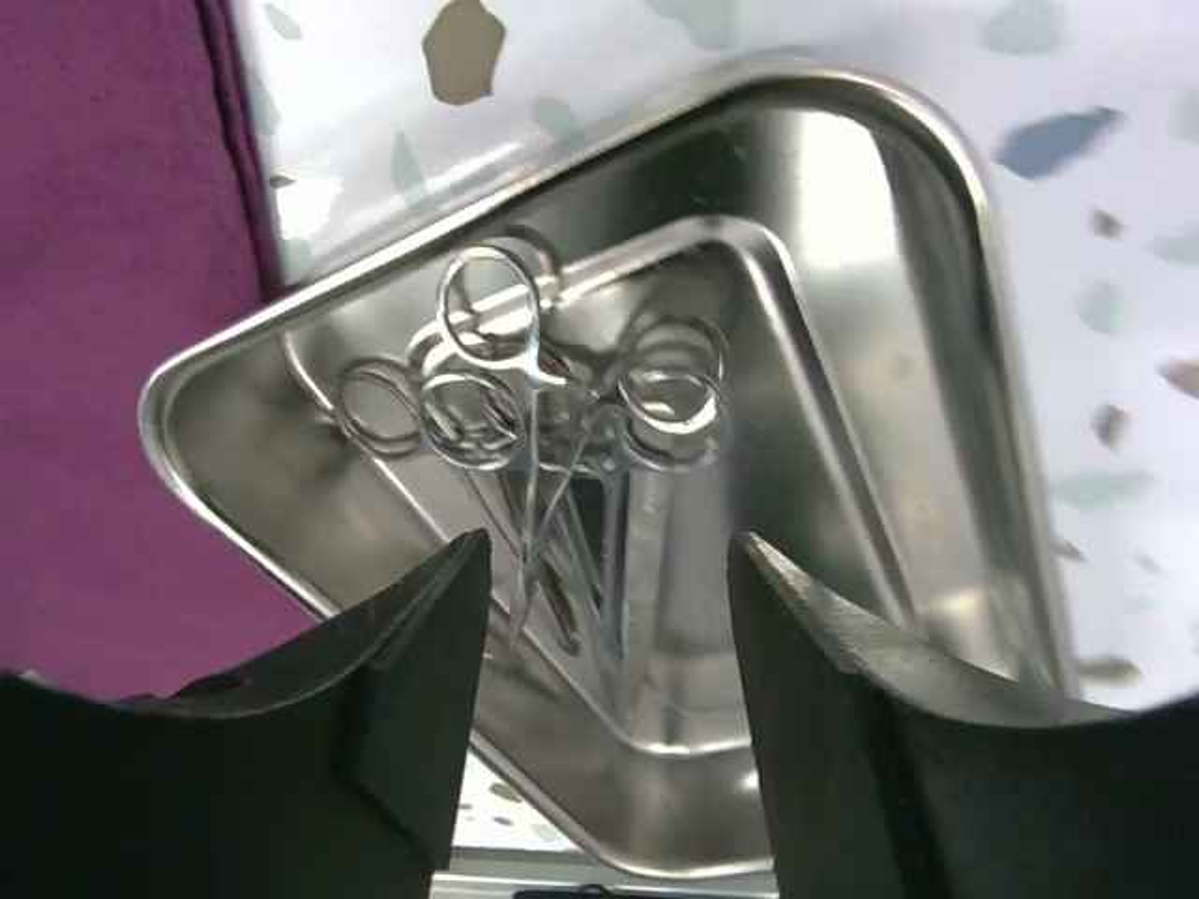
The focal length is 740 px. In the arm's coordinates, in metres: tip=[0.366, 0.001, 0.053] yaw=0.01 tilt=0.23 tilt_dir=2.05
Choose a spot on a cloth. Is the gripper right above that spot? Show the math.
Cloth: at (135, 225)
Spot straight below the gripper: (626, 433)
Gap right in the picture ≈ -0.108 m
Gap up in the picture ≈ 0.048 m
Picture right, in the arm's axes = (cos(yaw), sin(yaw)) = (cos(0.01), sin(0.01)) = (1.000, 0.010)
Picture up, in the arm's axes = (-sin(yaw), cos(yaw)) = (-0.010, 1.000)
Move = gap right × picture right + gap up × picture up = -0.108 × (1.000, 0.010) + 0.048 × (-0.010, 1.000) = (-0.108, 0.047) m
Goal = tip + move = (0.366, 0.001) + (-0.108, 0.047) = (0.258, 0.048) m
Length of the move = √((-0.108)² + 0.047²) = 0.118 m
Lined up (within 0.02 m)? 0.118 ≥ 0.02, so no
